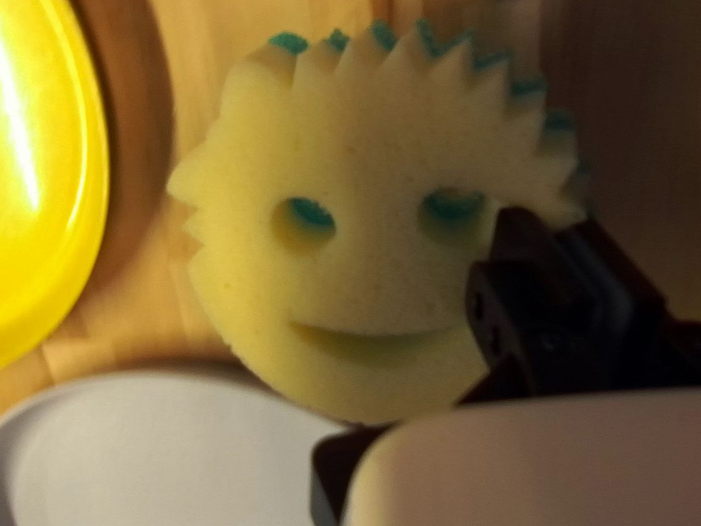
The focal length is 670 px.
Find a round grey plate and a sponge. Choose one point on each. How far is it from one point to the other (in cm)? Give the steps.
Round grey plate: pixel (136, 485), depth ≈ 33.1 cm
Sponge: pixel (379, 138), depth ≈ 14.3 cm
Difference across the image ≈ 16.3 cm
Depth difference = 33.1 - 14.3 = 18.8 cm
Straight-line distance = √(difference across the image² + depth difference²) = √(16.3² + 18.8²) = 24.9 cm
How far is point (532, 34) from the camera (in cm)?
20.6
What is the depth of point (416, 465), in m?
0.073
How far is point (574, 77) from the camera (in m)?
0.209
